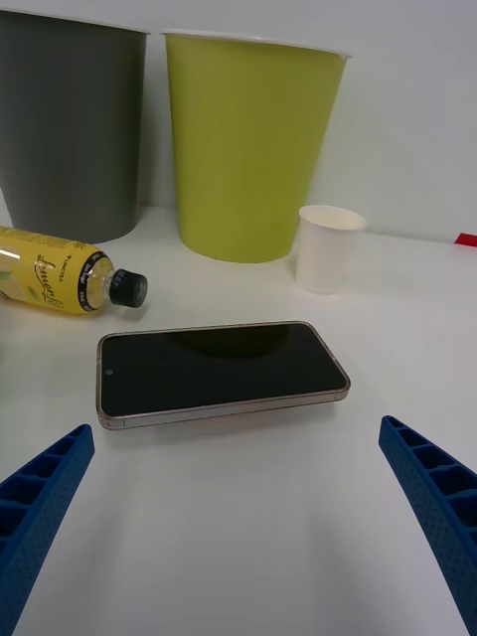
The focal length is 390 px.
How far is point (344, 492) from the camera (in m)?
0.235
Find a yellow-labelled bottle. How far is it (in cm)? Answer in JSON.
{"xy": [60, 282], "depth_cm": 32.1}
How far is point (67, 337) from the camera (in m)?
0.328
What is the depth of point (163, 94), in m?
0.525
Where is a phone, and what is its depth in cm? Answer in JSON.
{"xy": [222, 370], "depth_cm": 25.8}
